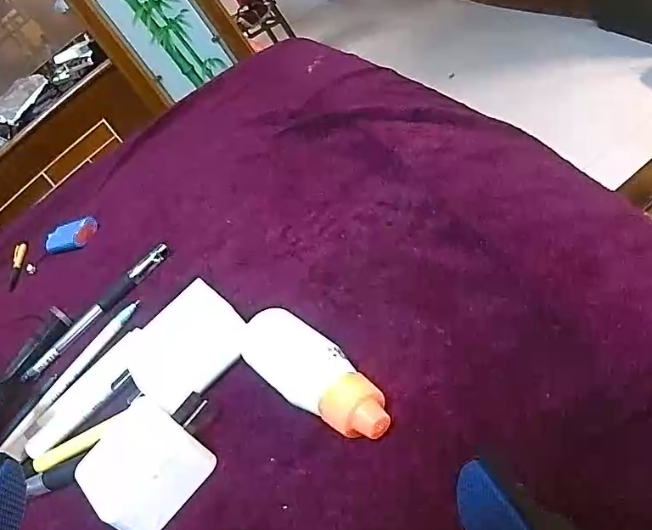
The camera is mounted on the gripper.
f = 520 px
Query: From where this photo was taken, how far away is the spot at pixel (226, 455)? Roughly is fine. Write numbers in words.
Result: Twenty centimetres
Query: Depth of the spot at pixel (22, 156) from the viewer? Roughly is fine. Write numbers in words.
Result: One hundred twelve centimetres
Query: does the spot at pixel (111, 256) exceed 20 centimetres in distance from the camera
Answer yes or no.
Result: Yes
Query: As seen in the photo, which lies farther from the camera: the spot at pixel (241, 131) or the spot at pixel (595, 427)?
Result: The spot at pixel (241, 131)
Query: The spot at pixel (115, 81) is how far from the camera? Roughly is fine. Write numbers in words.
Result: One hundred fifteen centimetres
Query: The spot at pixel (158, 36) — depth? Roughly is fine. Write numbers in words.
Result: One hundred twenty-six centimetres
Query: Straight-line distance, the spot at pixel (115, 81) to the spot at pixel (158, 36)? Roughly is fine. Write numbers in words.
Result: Twenty-one centimetres
